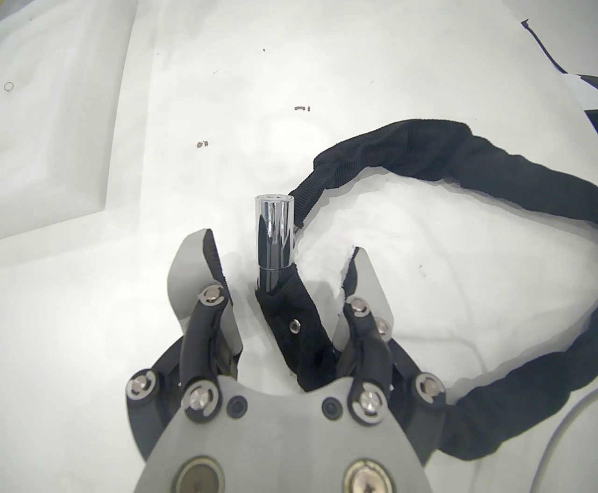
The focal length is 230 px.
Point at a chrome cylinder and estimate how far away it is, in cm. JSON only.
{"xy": [274, 211], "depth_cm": 10.0}
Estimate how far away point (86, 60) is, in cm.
17.3
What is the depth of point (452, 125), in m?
0.121
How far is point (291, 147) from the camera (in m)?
0.158
